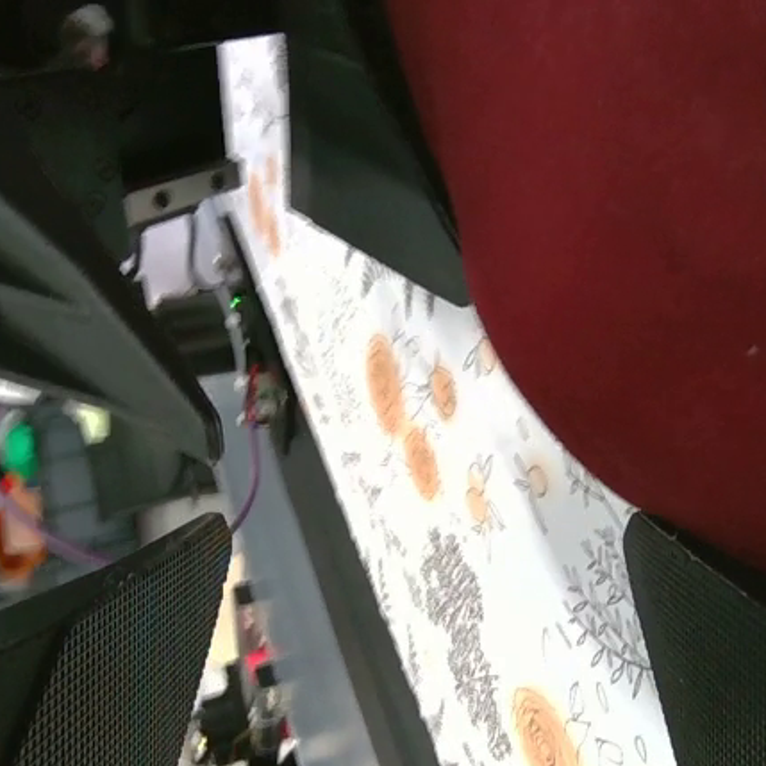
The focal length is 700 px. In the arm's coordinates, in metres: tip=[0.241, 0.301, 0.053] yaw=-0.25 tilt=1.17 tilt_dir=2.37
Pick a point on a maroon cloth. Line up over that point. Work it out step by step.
Maroon cloth: pixel (729, 206)
Spot straight below the gripper: (588, 488)
Offset right in the image ~ 0.041 m
Offset up in the image ~ 0.067 m
Image right, in the arm's axes = (cos(yaw), sin(yaw)) = (cos(-0.25), sin(-0.25)) = (0.969, -0.247)
Image up, in the arm's axes = (-sin(yaw), cos(yaw)) = (0.247, 0.969)
Move = offset right * image right + offset up * image up = 0.041 * (0.969, -0.247) + 0.067 * (0.247, 0.969) = (0.056, 0.055) m
Target = tip + move = (0.241, 0.301) + (0.056, 0.055) = (0.297, 0.356) m
Distance to move = sqrt(0.056**2 + 0.055**2) = 0.078 m
Lined up already (within 0.02 m)? 0.078 >= 0.02, so no
